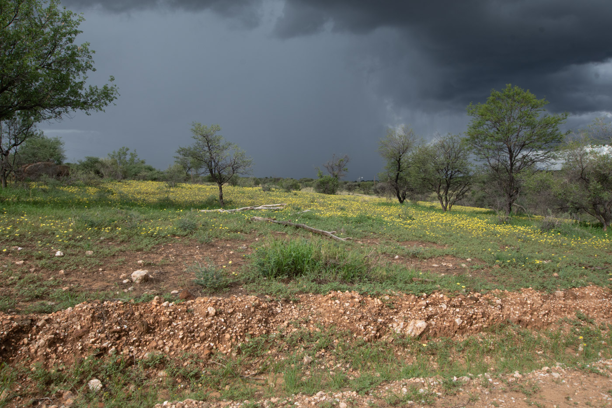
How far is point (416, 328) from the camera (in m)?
4.00
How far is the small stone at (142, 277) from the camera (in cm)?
457.4
